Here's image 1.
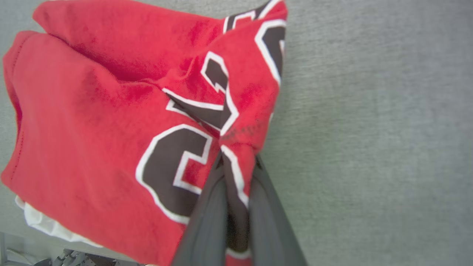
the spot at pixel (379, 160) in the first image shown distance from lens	10.5 cm
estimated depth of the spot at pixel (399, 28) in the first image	10.1 cm
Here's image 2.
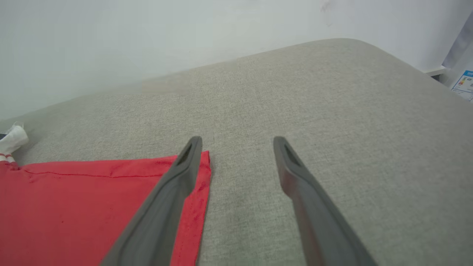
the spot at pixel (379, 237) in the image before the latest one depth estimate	10.8 cm
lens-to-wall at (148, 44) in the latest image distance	49.2 cm
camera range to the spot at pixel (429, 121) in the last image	18.1 cm
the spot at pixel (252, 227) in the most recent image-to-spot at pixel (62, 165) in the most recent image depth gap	7.5 cm
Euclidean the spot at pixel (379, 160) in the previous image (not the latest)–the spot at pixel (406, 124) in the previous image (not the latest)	2.5 cm
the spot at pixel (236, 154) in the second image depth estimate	18.8 cm
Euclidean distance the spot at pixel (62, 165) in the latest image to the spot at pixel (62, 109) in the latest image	21.6 cm
